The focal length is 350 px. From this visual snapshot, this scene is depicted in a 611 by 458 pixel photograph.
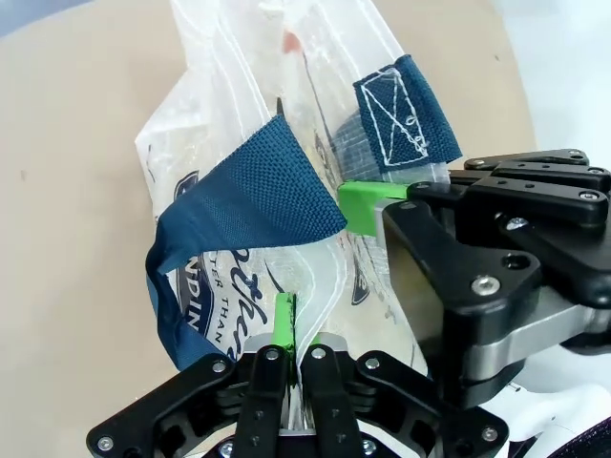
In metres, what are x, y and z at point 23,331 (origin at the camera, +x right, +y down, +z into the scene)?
(-0.340, 0.118, 0.305)

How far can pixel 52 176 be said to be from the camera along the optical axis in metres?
0.31

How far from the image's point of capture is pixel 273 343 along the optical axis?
11.9 cm

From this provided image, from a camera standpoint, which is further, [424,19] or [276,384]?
[424,19]

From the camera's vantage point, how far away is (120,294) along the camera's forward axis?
34.7 centimetres

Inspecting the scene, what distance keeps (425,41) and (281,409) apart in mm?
529

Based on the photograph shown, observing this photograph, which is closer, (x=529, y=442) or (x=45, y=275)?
(x=45, y=275)

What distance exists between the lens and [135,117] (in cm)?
33.2

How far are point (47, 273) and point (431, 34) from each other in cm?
61.7

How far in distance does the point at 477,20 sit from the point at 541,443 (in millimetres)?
780

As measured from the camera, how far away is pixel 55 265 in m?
0.32

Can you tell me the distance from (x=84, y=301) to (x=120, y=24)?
0.32m

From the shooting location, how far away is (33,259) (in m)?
0.31

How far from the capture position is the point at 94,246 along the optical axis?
0.33m

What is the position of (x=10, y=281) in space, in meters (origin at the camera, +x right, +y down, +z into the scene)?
(-0.346, 0.056, 0.296)

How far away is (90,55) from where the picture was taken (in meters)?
0.30

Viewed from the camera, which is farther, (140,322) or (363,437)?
(140,322)
